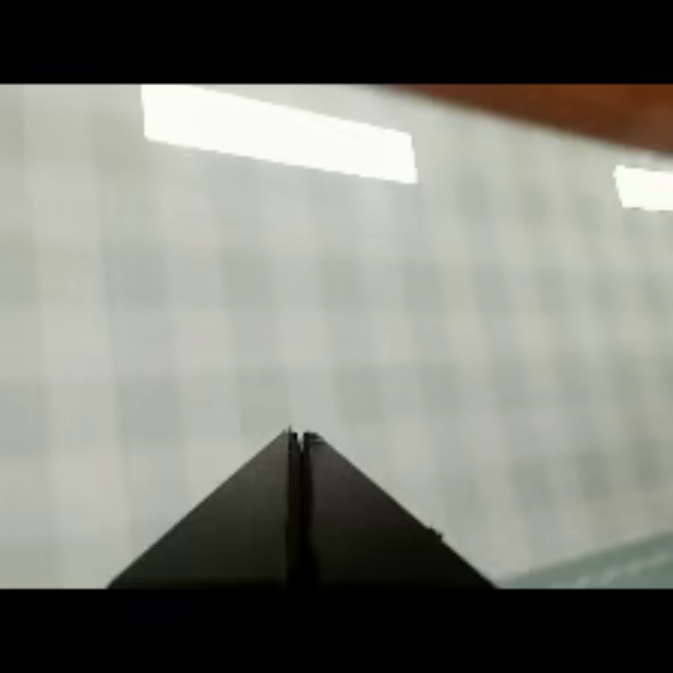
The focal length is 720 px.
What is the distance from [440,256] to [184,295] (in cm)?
23.3

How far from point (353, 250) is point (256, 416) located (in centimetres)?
15.6

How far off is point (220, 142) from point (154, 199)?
2.80 inches

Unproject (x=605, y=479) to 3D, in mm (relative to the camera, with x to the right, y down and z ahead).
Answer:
(254, 114, 629)

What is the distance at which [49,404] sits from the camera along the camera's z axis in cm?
40.6

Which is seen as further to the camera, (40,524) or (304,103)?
(304,103)

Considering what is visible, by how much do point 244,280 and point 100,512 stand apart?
0.583 ft

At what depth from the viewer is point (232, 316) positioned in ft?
1.57

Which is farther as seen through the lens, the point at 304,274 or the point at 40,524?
the point at 304,274

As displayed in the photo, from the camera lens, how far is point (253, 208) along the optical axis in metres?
0.51

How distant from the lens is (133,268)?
0.45m

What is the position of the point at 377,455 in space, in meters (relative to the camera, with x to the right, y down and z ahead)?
(0.045, 0.076, 0.514)

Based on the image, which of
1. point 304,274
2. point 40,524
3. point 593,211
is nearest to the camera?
point 40,524

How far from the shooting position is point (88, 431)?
1.357 ft

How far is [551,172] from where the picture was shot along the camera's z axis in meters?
0.71

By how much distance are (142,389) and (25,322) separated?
0.08 meters

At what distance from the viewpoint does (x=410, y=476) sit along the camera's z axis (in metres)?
0.52

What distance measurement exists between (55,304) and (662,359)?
58.5 cm

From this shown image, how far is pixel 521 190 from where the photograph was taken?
2.218ft

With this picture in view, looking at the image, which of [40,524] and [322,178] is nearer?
[40,524]

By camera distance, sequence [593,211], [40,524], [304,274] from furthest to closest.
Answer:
[593,211], [304,274], [40,524]

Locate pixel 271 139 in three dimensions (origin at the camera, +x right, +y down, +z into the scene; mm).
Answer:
(-30, -153, 528)

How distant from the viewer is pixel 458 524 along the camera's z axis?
0.53 metres
